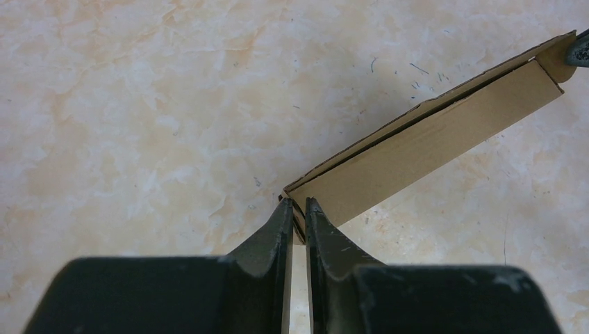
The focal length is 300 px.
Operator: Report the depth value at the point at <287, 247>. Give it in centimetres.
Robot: About 9.1 cm.
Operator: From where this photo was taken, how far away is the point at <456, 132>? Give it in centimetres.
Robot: About 18.0 cm.
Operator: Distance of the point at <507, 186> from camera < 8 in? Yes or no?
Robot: No.
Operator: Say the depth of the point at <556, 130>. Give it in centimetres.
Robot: About 34.1 cm.
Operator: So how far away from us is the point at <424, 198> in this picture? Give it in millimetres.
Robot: About 310 mm.
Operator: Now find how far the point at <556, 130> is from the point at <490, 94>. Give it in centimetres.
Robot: About 23.5 cm.
